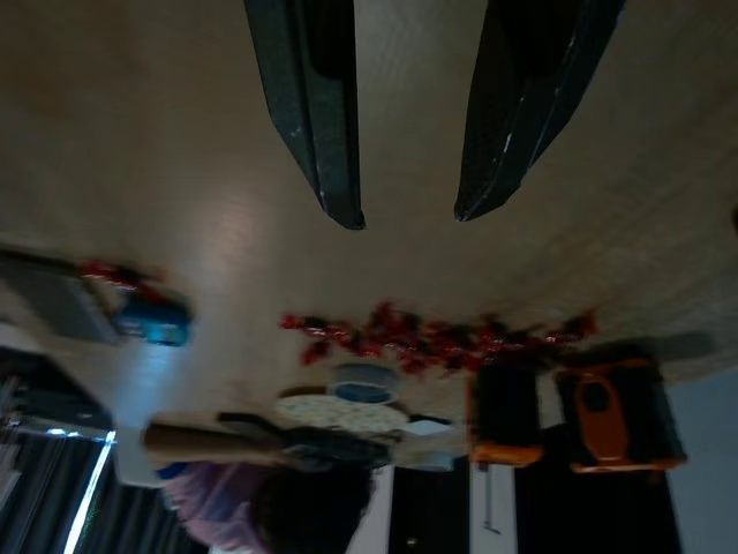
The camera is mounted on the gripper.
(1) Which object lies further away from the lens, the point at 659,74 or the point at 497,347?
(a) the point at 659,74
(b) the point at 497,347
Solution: b
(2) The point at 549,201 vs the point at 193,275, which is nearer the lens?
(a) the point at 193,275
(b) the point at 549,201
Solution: b
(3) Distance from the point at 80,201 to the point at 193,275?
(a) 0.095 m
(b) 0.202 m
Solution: a
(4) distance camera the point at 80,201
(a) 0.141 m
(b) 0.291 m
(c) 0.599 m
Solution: b
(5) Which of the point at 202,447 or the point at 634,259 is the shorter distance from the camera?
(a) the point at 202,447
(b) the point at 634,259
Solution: b
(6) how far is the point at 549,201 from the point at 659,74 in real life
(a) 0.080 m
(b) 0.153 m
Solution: a
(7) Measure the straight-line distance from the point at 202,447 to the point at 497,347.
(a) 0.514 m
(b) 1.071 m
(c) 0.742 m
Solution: c
